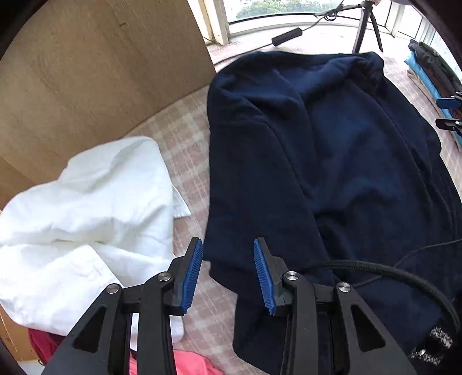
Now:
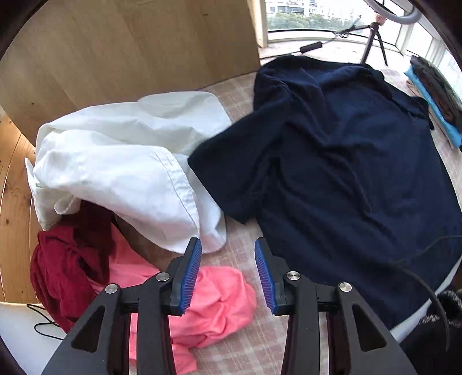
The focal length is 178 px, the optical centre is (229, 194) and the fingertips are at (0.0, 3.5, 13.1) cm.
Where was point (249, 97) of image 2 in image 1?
[200, 129]
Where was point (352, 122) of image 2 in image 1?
[349, 154]
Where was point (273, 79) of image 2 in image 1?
[233, 96]
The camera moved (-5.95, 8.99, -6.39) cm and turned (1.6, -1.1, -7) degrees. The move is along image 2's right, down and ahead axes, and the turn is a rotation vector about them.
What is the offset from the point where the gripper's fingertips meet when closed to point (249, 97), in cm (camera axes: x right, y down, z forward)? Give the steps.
Match in image 1: (200, 129)
Lens distortion: too large to triangulate
Estimated depth: about 27.3 cm
Right of the camera: about 3.5 cm
Down from the camera: about -16.8 cm
Offset = (right, down, depth) - fingertips = (3.5, -16.8, 27.3) - (0.0, 3.5, 13.1) = (3.5, -20.3, 14.2) cm
If I closed now, would that point be between the fingertips? no
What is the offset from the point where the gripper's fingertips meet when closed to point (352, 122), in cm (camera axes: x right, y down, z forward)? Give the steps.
Match in image 1: (349, 154)
Lens distortion: too large to triangulate
Estimated depth: about 21.7 cm
Right of the camera: about 19.6 cm
Down from the camera: about -11.5 cm
Offset = (right, down, depth) - fingertips = (19.6, -11.5, 21.7) - (0.0, 3.5, 13.1) = (19.6, -15.0, 8.6) cm
If I closed now, would that point be between the fingertips? no
